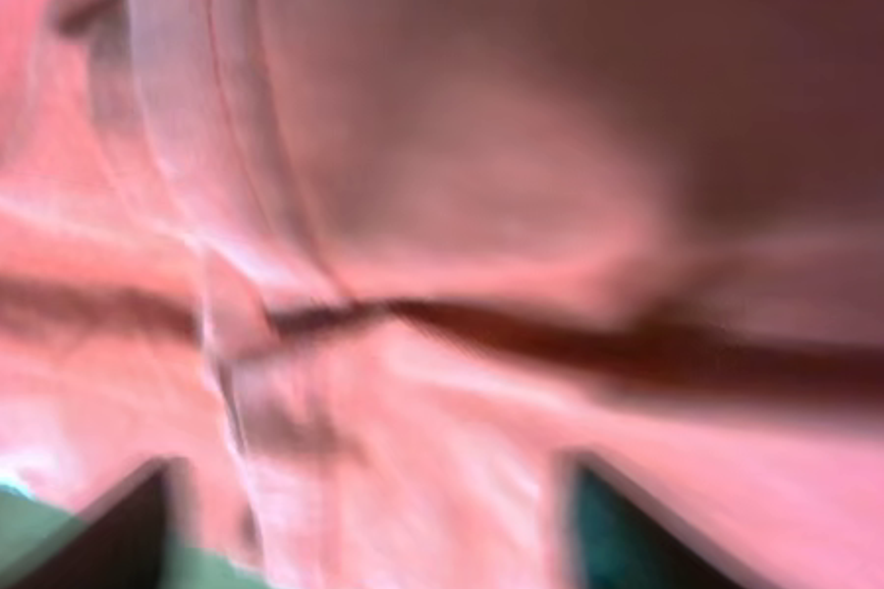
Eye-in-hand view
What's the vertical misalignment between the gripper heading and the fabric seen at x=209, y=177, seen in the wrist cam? Up: 36 mm
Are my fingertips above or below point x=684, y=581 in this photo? Above
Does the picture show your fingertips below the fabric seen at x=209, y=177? Yes
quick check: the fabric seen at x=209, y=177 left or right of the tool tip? Left
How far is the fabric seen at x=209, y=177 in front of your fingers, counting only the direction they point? 47 mm
